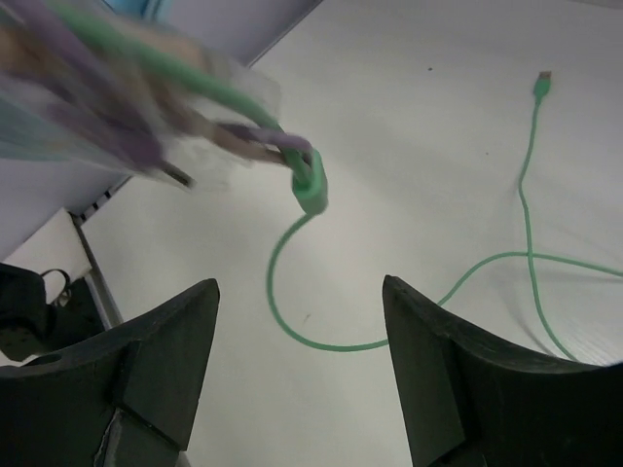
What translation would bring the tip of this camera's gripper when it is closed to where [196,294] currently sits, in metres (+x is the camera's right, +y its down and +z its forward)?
(-0.032, -0.001, -0.027)

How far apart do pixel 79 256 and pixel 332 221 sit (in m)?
0.419

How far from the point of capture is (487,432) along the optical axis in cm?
6.1

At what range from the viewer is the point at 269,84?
62.6cm

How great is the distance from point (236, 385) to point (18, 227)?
0.539 metres

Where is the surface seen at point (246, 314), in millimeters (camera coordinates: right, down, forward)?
(-76, 90, 441)

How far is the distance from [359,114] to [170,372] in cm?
47.6

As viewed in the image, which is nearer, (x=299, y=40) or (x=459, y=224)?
(x=459, y=224)

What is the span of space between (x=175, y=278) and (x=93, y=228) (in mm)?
228

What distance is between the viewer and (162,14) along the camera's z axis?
0.608 metres

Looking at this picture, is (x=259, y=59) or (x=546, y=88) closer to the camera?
(x=546, y=88)

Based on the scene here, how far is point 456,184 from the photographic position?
415mm

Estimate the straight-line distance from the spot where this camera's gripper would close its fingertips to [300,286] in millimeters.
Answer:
284

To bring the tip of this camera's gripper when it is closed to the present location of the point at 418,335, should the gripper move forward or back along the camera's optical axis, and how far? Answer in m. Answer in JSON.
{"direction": "back", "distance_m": 0.050}

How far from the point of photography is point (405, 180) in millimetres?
442

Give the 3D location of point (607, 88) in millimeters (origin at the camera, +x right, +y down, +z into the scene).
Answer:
(308, -155, 398)

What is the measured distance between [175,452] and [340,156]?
43.3cm

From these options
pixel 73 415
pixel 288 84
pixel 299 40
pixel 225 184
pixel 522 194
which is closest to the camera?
pixel 73 415

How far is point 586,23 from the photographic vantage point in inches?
17.61

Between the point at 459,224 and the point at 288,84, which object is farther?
the point at 288,84

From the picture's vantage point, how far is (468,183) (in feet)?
1.344

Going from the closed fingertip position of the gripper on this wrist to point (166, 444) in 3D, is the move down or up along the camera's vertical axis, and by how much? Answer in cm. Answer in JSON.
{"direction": "down", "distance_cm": 3.4}

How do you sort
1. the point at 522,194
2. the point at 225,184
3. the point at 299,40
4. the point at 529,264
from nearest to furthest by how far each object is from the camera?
the point at 529,264 → the point at 522,194 → the point at 225,184 → the point at 299,40

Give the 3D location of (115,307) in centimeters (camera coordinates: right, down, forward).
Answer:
(-27.5, 9.9, 53.0)

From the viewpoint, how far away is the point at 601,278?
32.1cm

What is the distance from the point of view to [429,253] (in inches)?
15.36

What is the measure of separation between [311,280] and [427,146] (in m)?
0.208
